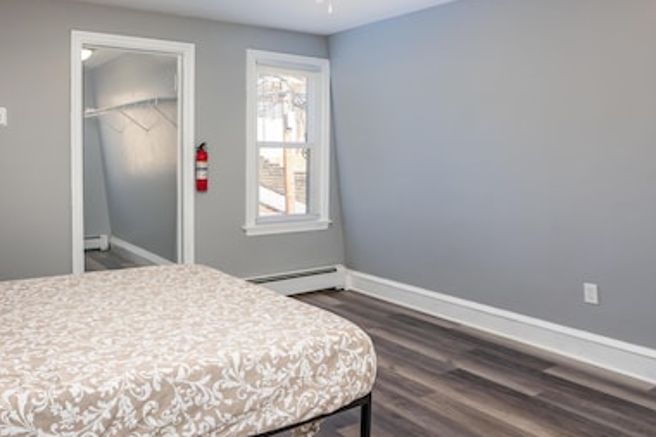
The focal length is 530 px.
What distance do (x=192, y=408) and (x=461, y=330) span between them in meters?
2.86

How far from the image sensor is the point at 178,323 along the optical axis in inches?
80.3

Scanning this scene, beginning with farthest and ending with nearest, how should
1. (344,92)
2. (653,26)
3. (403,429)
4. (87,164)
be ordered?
(87,164)
(344,92)
(653,26)
(403,429)

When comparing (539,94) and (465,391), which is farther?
(539,94)

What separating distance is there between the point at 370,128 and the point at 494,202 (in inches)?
51.3

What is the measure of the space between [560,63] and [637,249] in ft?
4.01

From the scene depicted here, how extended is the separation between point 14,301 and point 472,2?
3583mm

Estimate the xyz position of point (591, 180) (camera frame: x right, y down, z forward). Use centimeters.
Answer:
(159, -25, 353)

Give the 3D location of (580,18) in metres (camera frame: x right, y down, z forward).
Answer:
(1.53, -1.25, 3.46)

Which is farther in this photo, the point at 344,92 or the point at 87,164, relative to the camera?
the point at 87,164

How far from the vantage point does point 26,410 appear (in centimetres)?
133

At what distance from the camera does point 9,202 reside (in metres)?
3.36

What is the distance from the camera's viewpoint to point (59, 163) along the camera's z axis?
139 inches

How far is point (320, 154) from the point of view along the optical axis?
505 centimetres

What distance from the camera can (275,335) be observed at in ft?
6.46

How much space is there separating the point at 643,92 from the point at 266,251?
2933mm

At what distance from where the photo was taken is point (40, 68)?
340 cm

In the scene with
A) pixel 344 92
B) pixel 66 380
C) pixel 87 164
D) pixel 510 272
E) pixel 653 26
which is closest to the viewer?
pixel 66 380

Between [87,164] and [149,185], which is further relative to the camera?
[87,164]

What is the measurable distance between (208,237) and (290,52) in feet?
6.09

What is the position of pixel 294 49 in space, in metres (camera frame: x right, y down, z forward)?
(-0.32, -1.57, 4.77)

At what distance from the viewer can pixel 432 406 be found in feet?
9.51

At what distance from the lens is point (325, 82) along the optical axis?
5021 millimetres
